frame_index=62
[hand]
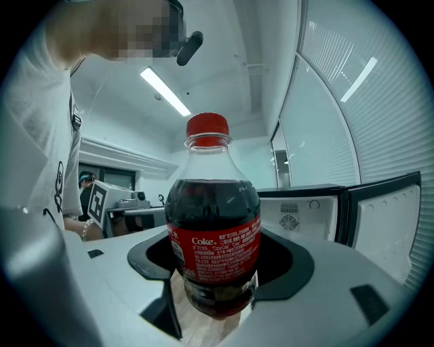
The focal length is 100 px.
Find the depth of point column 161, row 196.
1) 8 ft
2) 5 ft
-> 1
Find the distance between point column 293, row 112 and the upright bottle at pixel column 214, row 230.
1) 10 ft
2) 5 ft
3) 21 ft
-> 2
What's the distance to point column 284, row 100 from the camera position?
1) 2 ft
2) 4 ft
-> 2
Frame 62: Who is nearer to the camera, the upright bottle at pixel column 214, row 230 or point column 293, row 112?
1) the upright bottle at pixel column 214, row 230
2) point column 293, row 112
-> 1
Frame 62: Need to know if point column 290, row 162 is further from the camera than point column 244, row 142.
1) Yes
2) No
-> 2
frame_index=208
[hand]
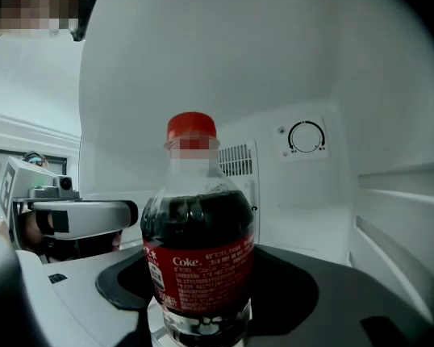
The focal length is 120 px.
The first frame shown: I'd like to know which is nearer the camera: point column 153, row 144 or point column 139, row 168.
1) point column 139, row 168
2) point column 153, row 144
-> 1
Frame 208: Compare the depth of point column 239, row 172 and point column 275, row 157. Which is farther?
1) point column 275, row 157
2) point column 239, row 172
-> 2
